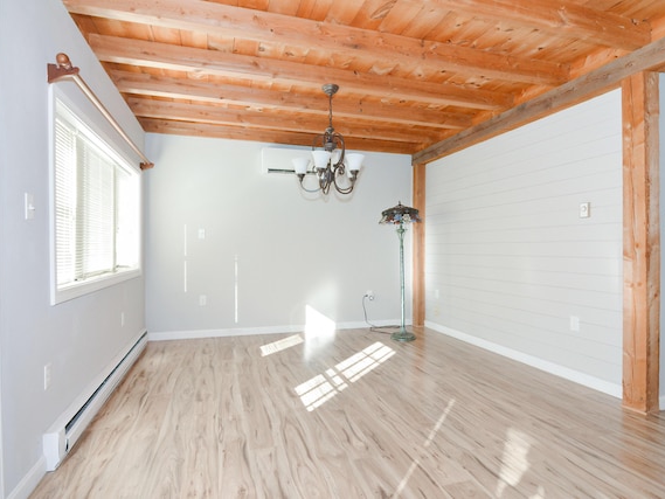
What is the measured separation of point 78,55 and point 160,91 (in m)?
1.06

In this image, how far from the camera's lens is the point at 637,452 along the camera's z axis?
81.7 inches

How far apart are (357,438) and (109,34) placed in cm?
313

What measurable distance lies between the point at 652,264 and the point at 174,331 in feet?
14.8

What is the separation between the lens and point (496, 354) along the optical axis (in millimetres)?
3950

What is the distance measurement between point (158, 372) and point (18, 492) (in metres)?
1.76

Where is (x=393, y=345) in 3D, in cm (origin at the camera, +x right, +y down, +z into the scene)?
(67, 106, 429)

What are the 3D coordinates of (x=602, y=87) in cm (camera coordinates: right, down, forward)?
(197, -119, 286)

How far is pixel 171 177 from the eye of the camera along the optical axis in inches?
178

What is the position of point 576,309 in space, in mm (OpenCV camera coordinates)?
(1973, 482, 3160)

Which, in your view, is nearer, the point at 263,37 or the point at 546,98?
the point at 263,37

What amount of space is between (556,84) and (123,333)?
4.31 meters

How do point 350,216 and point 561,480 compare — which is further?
point 350,216

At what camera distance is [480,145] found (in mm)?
4300

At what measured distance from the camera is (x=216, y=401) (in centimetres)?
270

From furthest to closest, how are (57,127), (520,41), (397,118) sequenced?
(397,118)
(520,41)
(57,127)

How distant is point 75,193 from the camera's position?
2.51 meters

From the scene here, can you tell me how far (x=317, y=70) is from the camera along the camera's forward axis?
3137 mm

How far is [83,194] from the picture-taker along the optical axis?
8.78 feet

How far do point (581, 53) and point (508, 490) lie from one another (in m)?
3.08

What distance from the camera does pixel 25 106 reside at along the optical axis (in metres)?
1.68

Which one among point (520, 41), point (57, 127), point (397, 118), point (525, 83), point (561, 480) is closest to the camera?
point (561, 480)

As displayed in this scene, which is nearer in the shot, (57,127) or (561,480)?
(561,480)
